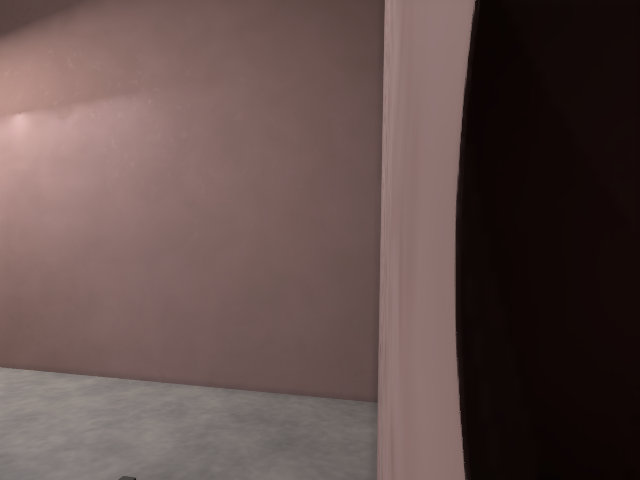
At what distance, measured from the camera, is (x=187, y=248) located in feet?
7.387

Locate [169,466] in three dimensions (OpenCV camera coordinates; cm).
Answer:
(-53.0, 79.8, 123.9)

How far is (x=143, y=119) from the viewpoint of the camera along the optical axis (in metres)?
2.413

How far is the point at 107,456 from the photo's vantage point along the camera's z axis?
4.236 feet

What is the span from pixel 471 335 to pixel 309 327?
1809 millimetres

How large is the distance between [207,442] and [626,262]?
5.369 feet

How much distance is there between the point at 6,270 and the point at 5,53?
5.446 feet

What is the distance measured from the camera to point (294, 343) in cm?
207.1

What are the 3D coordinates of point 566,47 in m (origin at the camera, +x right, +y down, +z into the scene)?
(0.115, -0.089, 0.164)

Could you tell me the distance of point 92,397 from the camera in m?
1.881

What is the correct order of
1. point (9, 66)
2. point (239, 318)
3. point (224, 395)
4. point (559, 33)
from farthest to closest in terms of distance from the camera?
point (9, 66) → point (239, 318) → point (224, 395) → point (559, 33)

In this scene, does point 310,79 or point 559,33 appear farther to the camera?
point 310,79

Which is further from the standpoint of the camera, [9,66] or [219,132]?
[9,66]

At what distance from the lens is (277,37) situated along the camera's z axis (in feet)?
7.592

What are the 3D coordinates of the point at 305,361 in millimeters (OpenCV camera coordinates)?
(-84, 707, 2049)

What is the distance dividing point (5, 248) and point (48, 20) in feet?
5.666

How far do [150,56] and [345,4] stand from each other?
1383 millimetres

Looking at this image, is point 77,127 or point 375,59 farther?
point 77,127

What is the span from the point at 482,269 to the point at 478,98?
151mm

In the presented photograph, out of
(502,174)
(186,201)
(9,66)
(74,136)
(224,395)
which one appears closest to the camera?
(502,174)

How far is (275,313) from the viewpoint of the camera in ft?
6.923

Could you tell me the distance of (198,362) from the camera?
84.84 inches

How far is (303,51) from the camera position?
227.2 centimetres
